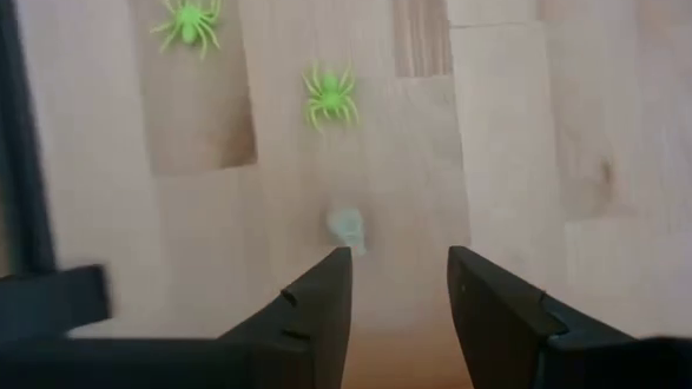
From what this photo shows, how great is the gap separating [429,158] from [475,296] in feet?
0.35

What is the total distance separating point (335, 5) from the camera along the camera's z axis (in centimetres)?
17.5

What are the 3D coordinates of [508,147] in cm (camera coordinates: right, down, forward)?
(7.9, -2.3, 18.3)

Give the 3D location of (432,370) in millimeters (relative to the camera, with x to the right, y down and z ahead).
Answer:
(42, 87, 187)

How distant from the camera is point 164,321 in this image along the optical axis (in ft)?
0.58

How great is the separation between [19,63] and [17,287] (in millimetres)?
95

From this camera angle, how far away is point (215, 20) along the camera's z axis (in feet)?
0.56

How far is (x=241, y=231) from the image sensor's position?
0.18m

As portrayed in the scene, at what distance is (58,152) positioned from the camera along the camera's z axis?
0.564 feet

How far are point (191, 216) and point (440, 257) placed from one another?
0.385 ft

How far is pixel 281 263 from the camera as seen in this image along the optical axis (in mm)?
180

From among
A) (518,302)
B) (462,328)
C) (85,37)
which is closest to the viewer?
(518,302)

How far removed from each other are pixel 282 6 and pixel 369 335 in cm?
15.8

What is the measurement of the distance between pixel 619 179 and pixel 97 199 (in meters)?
0.25

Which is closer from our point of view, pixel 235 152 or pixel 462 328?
pixel 462 328

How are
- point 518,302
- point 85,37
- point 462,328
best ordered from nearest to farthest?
point 518,302, point 462,328, point 85,37

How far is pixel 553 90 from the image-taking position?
18.3cm

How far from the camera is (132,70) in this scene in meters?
0.17

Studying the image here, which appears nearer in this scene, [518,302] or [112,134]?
[518,302]

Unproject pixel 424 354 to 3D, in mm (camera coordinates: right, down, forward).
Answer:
(39, 78, 186)

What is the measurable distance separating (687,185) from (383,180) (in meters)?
0.16

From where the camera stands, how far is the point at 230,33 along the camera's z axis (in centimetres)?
17.3

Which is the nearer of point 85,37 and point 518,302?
point 518,302
